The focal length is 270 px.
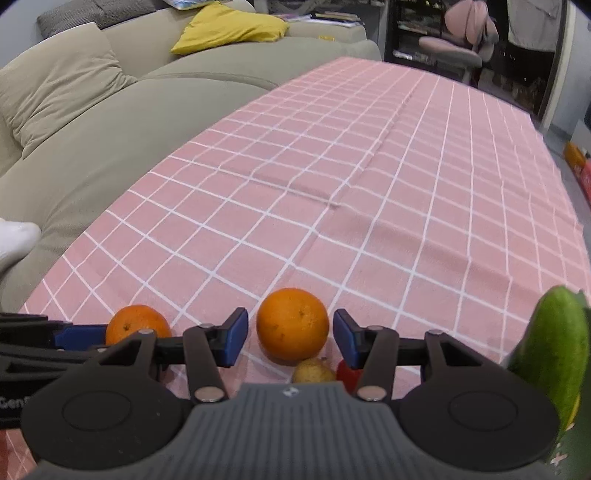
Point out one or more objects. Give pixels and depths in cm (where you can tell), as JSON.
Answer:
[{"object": "green fruit", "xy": [550, 347]}, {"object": "pink chair", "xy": [462, 44], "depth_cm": 133.7}, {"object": "yellowish fruit", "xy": [314, 371], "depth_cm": 14.2}]

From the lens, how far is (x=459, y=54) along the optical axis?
123.1 centimetres

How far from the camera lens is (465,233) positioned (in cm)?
23.0

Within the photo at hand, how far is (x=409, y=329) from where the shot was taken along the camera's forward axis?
0.578 feet

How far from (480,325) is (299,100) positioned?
0.430 m

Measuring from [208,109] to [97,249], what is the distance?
13.92 inches

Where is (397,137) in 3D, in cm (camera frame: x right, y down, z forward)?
(14.6, -15.5, 34.2)

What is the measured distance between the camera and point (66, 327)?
0.126 m

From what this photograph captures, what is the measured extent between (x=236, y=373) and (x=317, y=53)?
0.926 metres

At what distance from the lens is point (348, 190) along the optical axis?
268 mm

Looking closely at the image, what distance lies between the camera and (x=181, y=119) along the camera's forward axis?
0.434 meters

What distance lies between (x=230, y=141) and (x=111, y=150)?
22.7 cm

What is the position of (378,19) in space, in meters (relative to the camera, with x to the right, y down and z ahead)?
(0.753, -2.009, 1.702)

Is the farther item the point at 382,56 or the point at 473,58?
the point at 382,56

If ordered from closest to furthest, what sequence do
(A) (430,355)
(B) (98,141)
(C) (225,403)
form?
(C) (225,403) < (A) (430,355) < (B) (98,141)

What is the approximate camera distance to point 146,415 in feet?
0.145

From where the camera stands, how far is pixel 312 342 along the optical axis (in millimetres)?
147

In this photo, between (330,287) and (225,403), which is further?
(330,287)
